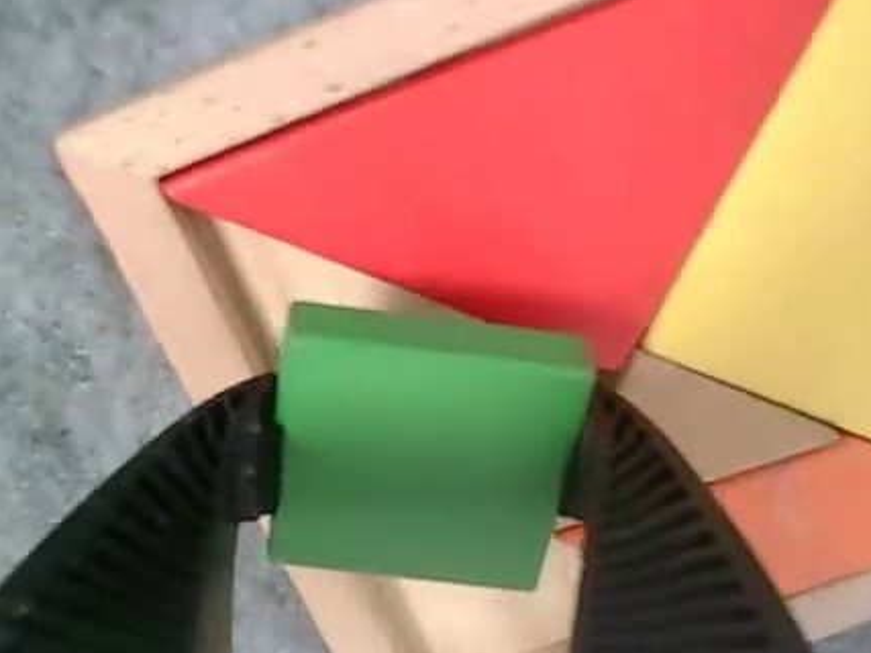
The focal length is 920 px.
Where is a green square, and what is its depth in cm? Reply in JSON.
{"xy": [429, 447], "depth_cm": 11.6}
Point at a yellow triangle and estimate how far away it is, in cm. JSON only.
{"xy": [837, 223], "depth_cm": 13.3}
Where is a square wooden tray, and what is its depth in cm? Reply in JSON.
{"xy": [125, 180], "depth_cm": 12.7}
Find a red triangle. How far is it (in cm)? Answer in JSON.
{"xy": [531, 162], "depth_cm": 12.8}
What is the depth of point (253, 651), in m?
0.162
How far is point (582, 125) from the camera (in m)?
0.127
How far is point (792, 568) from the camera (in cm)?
15.6
